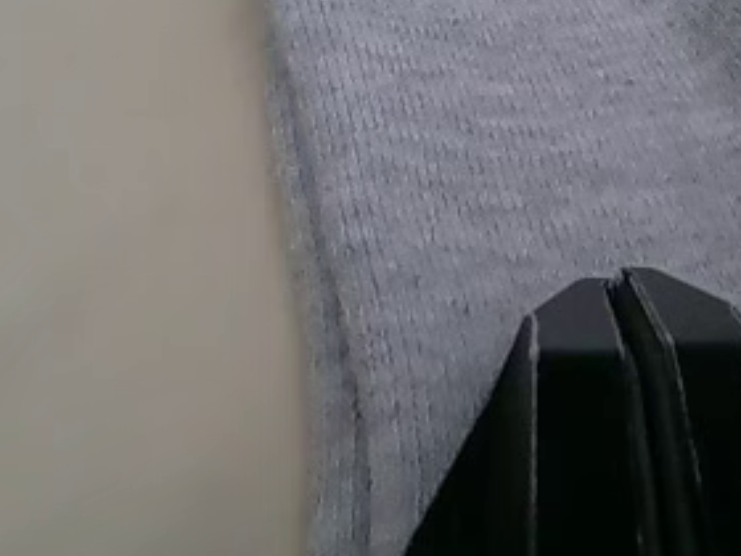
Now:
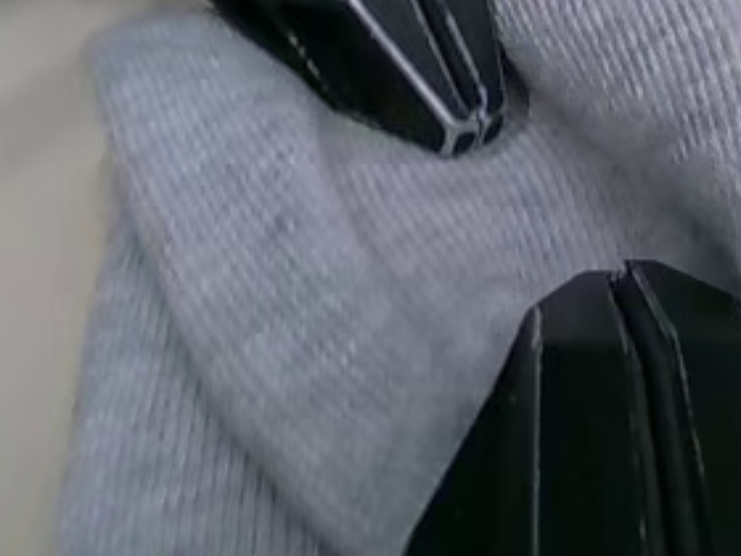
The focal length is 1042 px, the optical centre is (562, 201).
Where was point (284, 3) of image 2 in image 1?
moved
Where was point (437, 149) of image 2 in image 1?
moved
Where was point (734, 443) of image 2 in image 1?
on the gripper
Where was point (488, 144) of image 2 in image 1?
out of view
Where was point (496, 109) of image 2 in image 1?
moved
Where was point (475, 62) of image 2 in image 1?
moved
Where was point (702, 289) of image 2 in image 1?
on the gripper
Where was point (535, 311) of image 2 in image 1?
on the gripper
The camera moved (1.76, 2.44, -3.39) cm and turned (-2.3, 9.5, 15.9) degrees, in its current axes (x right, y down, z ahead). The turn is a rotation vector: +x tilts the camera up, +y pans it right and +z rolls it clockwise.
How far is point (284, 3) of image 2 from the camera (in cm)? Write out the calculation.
In image 1: it moved, so can't triangulate
Depth ~ 11.8 cm
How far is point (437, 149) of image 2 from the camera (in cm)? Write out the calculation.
In image 1: it moved, so can't triangulate
Depth ~ 11.6 cm
